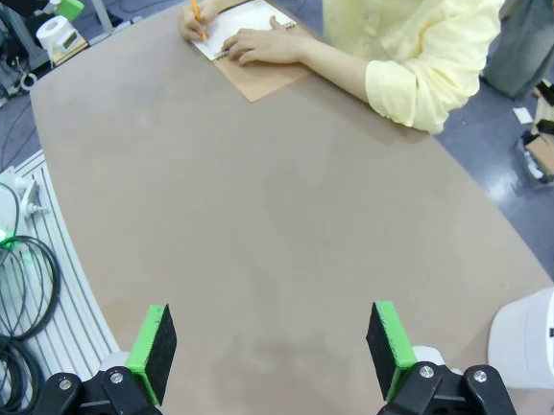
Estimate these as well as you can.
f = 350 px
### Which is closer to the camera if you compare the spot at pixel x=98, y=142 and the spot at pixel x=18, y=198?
spot at pixel x=98, y=142

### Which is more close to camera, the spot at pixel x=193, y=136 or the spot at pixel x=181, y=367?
spot at pixel x=181, y=367

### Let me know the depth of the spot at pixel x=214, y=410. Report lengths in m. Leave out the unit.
0.385

